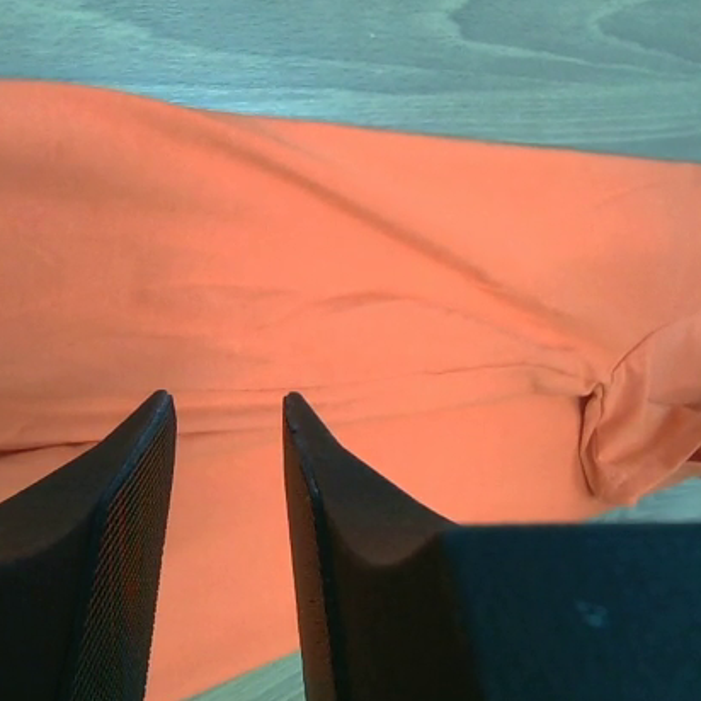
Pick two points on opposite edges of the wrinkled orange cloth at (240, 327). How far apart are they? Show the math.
Physical span ≈ 21.1 cm
Opposite edges: (208, 686), (260, 119)
Apparent span = √((260 − 208)² + (686 − 119)²) = 569 px
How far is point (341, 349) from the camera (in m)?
0.261
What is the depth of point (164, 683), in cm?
24.0
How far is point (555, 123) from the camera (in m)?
0.324
